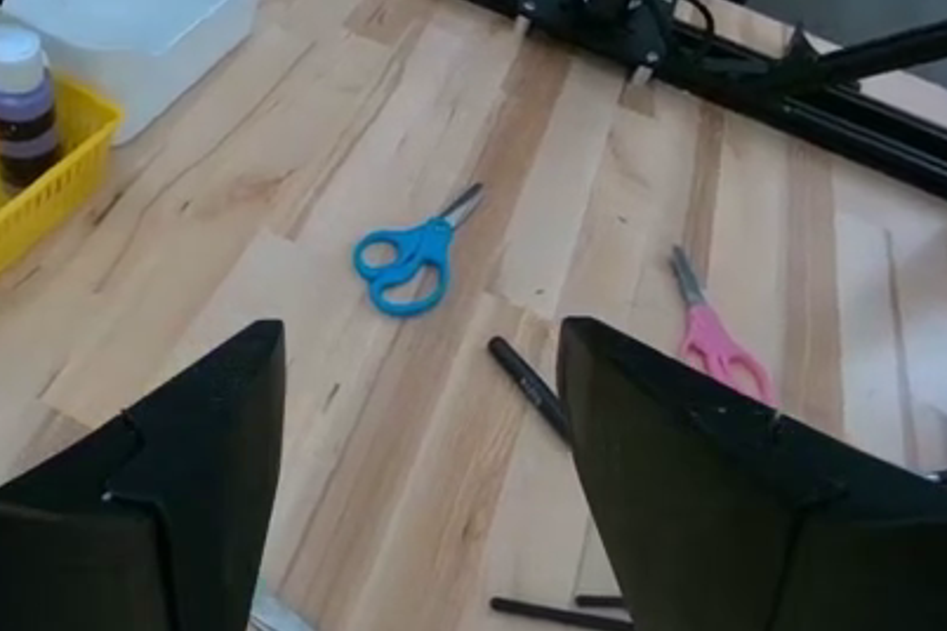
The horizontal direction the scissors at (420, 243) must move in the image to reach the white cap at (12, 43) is left.
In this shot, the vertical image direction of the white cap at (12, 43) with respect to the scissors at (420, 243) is up.
